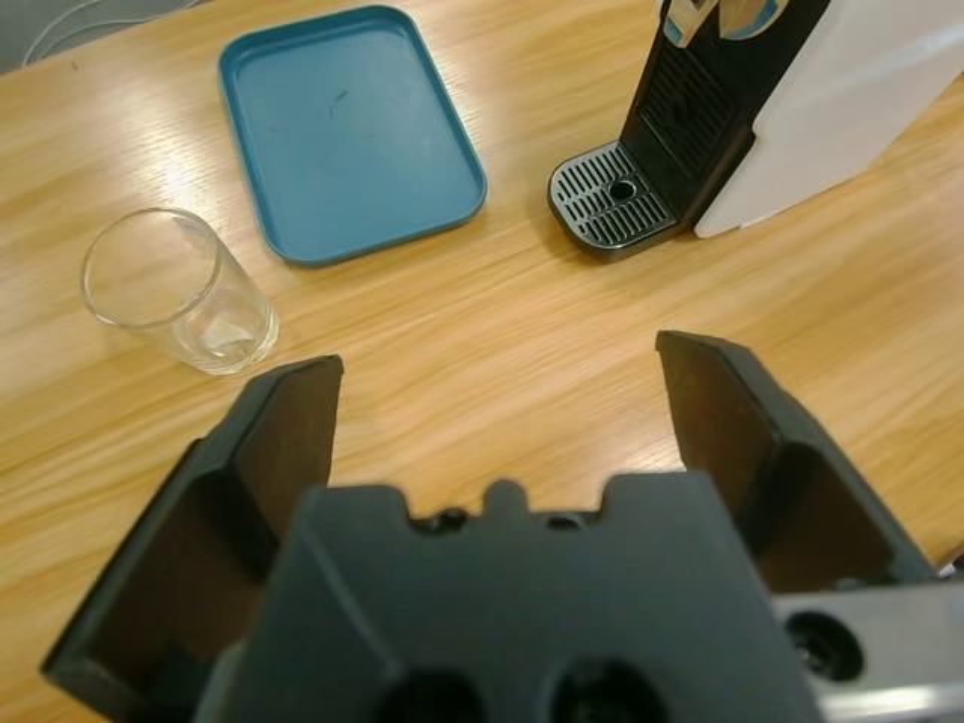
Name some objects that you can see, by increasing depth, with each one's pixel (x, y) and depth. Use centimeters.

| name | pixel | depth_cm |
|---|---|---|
| black white coffee machine | [741, 112] | 24.1 |
| clear drinking glass | [163, 276] | 28.7 |
| blue tray | [351, 139] | 36.1 |

